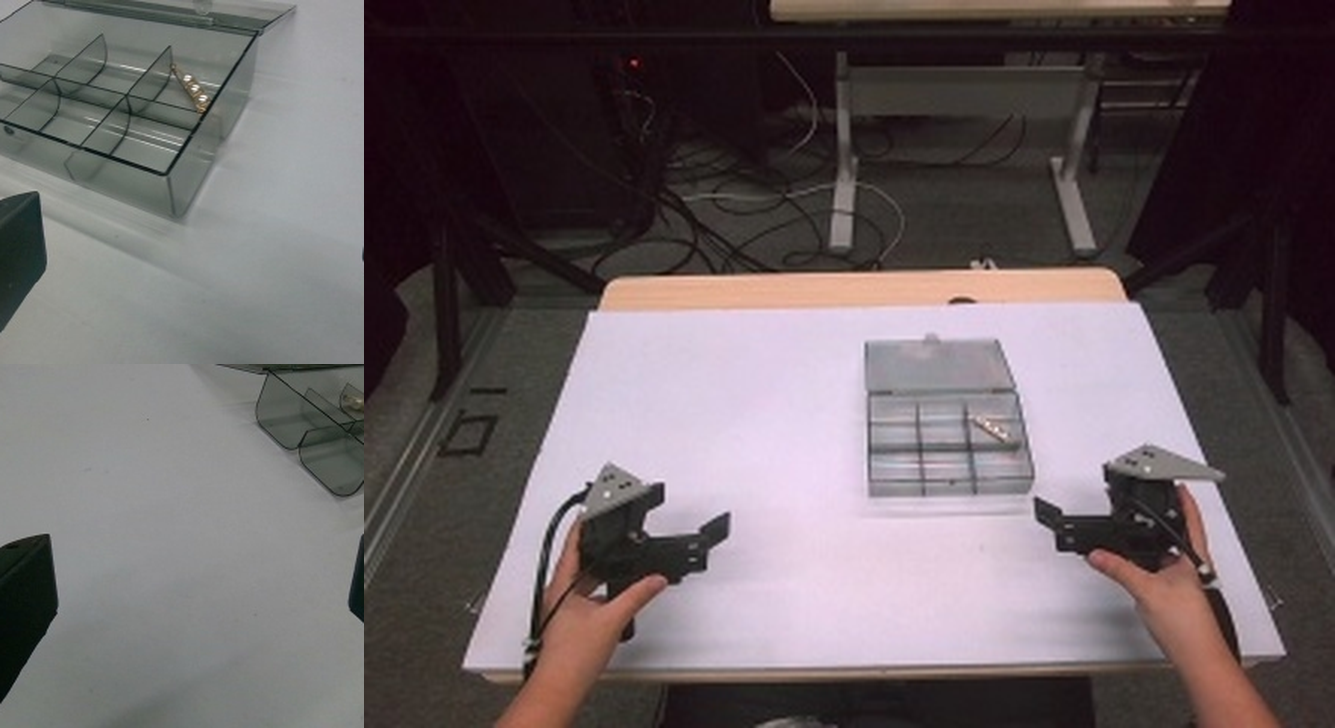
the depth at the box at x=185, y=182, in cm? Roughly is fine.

16

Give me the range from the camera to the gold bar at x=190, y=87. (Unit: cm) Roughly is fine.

23

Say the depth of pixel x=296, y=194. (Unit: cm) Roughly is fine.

18

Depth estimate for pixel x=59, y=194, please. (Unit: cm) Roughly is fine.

19

